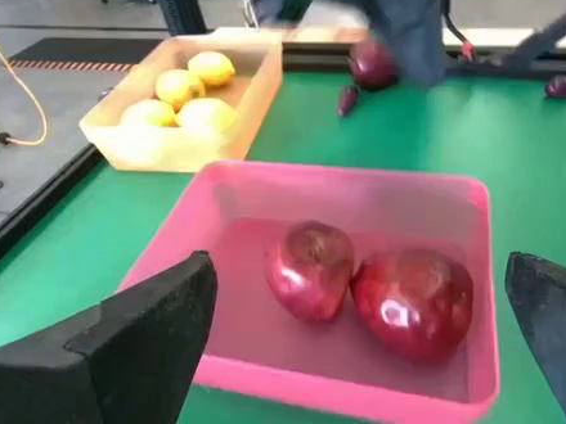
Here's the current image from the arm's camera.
Q: How would you describe where the pink tray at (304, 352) is, relative to the fingers, on all three gripper axes?
A: left: 28 millimeters, then down: 163 millimeters, then forward: 160 millimeters
Q: The red fruit at (413, 288) — how far ahead of the fingertips along the approach axis?
A: 132 millimeters
Q: what's the side-to-side gap from the fingers to the red fruit at (413, 288)
A: right: 45 millimeters
Q: Should the arm shift up or down, in the image from its camera, to be aimed at the red fruit at (413, 288)?
A: down
